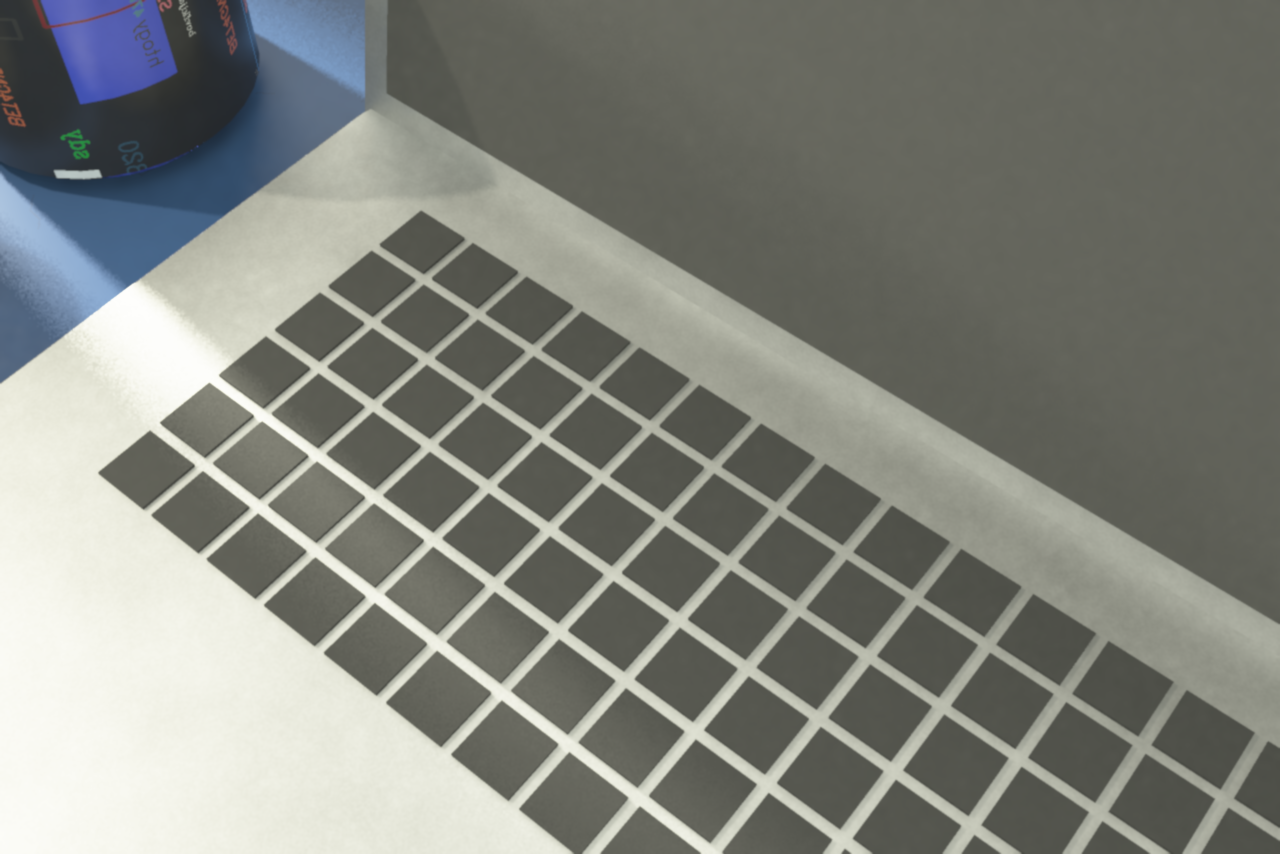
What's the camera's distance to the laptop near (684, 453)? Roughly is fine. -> 0.36 m
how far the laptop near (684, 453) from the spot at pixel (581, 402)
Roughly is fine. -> 0.03 m
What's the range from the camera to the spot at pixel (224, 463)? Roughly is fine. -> 0.36 m
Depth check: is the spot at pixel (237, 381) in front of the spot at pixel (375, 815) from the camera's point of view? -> no
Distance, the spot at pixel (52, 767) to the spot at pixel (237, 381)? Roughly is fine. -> 0.10 m
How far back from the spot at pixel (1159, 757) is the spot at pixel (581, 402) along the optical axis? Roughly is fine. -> 0.05 m
